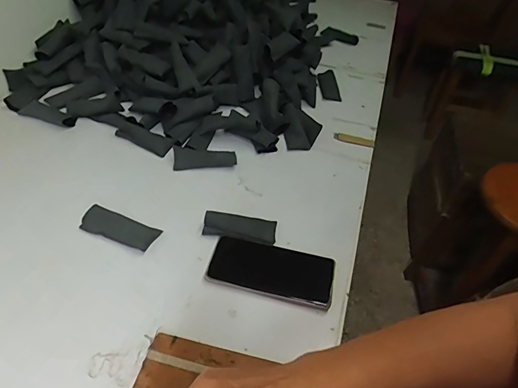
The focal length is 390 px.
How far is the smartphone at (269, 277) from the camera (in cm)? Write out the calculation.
Edge pixels: (211, 255), (332, 285)
Physical size parallel to the image plane ≈ 16.1 cm
Apparent size = √((332 - 211)² + (285 - 255)²) = 125 px
Distance = focal length · physical size / apparent size = 390 · 16.1 / 125 = 50.2 cm
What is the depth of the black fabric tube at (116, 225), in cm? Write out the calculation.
Edge pixels: (84, 214), (153, 242)
Physical size parallel to the image plane ≈ 10.2 cm
Apparent size = √((153 - 84)² + (242 - 214)²) = 74 px
Distance = focal length · physical size / apparent size = 390 · 10.2 / 74 = 53.8 cm
